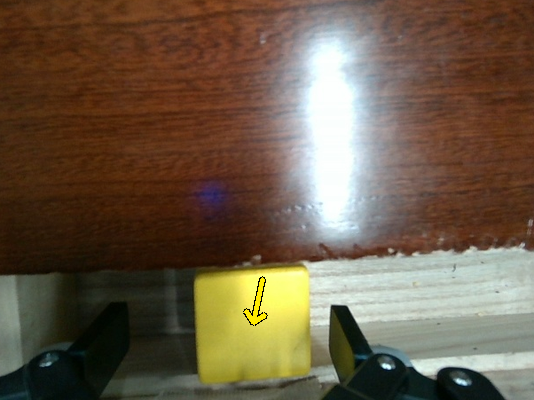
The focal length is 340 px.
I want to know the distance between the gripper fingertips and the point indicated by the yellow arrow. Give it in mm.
17 mm
